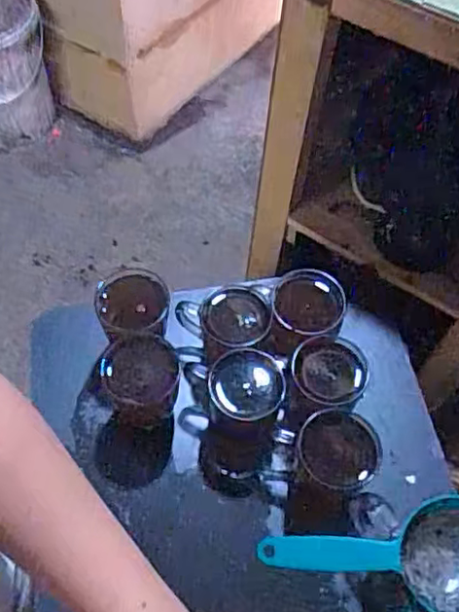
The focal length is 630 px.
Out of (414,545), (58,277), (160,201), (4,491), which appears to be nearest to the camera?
(4,491)

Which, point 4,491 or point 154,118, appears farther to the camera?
point 154,118

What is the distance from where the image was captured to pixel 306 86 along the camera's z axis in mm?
657

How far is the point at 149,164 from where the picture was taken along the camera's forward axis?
1.715 m

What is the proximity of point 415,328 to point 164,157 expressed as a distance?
3.624 feet

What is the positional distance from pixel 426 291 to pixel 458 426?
173 millimetres

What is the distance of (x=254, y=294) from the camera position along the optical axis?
61.4 cm

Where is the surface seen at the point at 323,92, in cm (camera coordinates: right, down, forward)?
(9.8, -22.5, 66.0)

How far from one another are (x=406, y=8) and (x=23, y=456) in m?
0.455

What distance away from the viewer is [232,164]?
68.12 inches

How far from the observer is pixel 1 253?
1.560 meters

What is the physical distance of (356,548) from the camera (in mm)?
459

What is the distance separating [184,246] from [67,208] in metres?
0.335

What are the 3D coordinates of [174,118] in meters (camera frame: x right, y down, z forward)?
(-0.159, -0.537, 1.767)

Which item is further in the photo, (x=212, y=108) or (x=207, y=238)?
(x=212, y=108)

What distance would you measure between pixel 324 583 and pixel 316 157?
45.8cm

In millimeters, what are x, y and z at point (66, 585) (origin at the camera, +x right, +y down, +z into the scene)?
(-97, 165, 370)

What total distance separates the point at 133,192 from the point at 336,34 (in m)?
1.180

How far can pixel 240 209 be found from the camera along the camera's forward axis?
166.9cm

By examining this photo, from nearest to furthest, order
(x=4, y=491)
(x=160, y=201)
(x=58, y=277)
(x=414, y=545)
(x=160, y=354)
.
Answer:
(x=4, y=491) → (x=414, y=545) → (x=160, y=354) → (x=58, y=277) → (x=160, y=201)

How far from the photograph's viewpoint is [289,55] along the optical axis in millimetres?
634

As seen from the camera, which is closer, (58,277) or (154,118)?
(58,277)

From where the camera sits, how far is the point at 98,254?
1.587 metres
